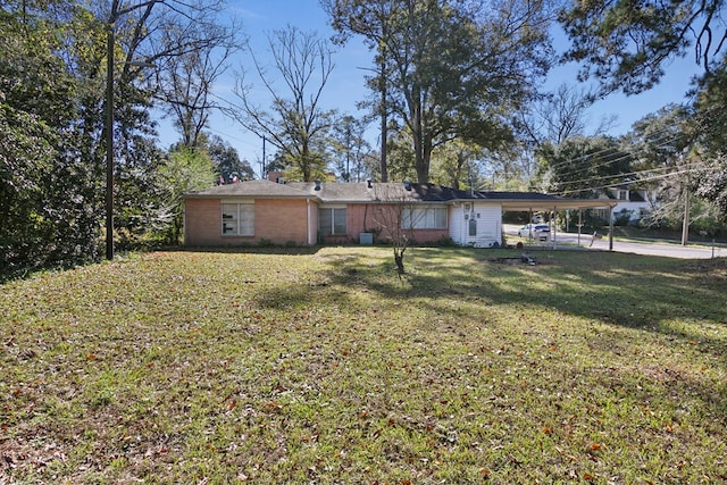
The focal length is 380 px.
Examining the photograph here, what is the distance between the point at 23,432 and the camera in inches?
115

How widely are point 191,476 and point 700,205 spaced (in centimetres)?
3980

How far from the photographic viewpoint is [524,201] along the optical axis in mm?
18359

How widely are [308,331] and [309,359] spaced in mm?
1006

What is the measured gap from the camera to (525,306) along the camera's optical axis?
23.4ft

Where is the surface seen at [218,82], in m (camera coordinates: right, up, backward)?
(-10.65, 11.78, -27.78)

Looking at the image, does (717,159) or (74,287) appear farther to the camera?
(717,159)

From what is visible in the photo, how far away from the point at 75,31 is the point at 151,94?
10.2 feet

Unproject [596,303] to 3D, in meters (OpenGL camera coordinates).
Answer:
(4.56, -1.20, -7.38)

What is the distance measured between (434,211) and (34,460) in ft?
62.1

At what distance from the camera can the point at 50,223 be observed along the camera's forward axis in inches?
355

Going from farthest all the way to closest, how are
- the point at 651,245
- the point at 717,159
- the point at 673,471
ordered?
the point at 651,245, the point at 717,159, the point at 673,471

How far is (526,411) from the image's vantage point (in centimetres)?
336

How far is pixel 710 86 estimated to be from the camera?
8977mm

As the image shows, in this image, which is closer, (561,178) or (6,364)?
(6,364)

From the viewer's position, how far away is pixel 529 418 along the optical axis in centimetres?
325

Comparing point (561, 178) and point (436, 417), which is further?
point (561, 178)

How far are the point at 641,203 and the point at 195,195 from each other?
46.0m

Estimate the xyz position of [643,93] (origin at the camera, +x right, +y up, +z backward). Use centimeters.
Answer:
(741, 394, -1000)

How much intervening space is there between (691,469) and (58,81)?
43.5ft

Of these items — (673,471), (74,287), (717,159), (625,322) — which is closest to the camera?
(673,471)

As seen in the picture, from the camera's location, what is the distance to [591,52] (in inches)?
381

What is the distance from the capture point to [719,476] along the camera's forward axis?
101 inches
